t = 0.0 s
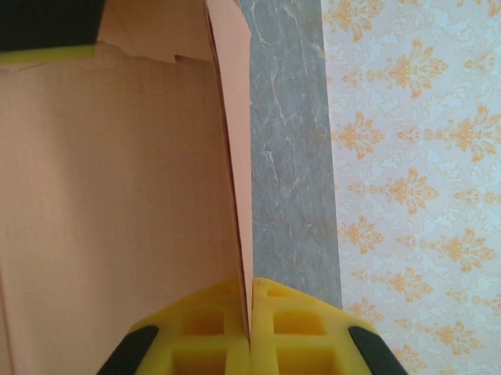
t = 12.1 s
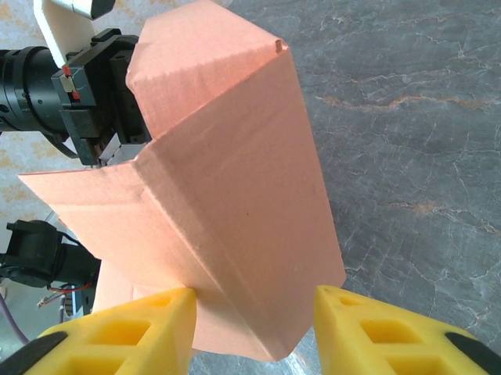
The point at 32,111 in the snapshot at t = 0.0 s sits 4.5 in from the camera.
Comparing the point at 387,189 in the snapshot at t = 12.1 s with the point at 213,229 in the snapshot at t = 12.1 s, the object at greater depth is the point at 387,189 in the snapshot at t = 12.1 s.
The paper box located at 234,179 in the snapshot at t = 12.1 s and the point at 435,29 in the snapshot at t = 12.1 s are 13.1 in apart.
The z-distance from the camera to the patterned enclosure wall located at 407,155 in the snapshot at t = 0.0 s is 14.4 in.
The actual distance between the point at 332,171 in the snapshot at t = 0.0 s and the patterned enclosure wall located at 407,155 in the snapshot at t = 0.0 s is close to 3.7 in.
